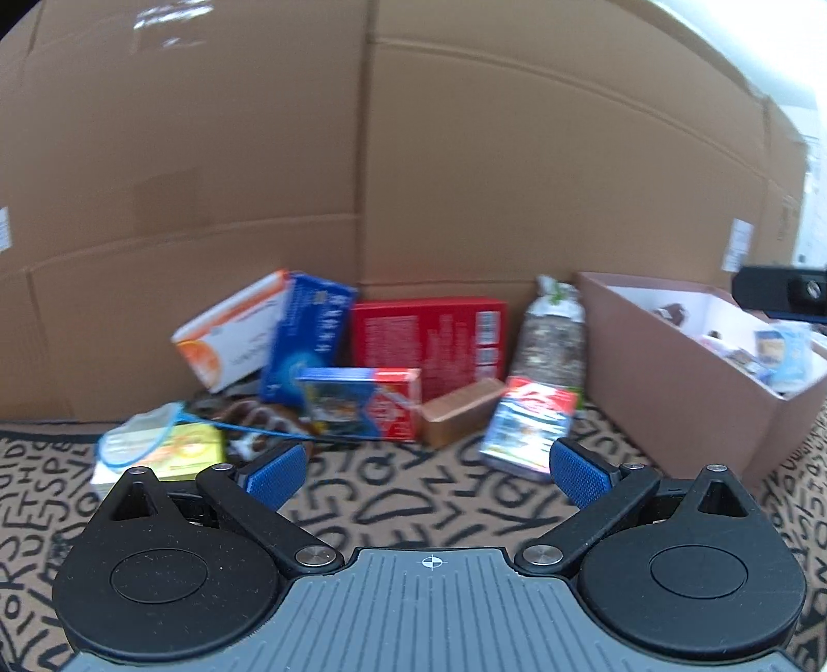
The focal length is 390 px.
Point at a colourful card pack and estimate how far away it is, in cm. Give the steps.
Pixel: (346, 402)
Edge pixels: (304, 403), (418, 404)
Size in the image = sqrt((418 - 304)^2 + (404 - 403)^2) = 114 px
Real size: about 9.0 cm
Depth = focal length * real size / size in the image = 390 * 9.0 / 114 = 30.8 cm
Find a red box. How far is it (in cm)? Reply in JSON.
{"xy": [455, 339], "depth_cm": 33.1}
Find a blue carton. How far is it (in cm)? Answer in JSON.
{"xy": [308, 332], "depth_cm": 30.0}
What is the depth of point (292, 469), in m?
0.12
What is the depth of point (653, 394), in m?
0.29
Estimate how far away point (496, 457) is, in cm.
28.4
